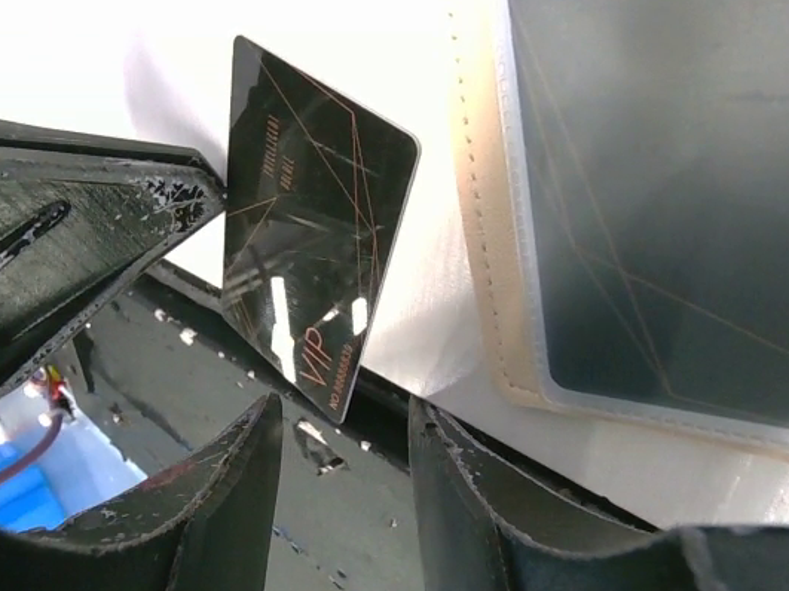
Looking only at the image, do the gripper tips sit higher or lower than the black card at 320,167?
lower

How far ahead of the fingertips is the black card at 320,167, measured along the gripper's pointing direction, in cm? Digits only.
2.6

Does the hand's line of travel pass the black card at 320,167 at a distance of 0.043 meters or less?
no

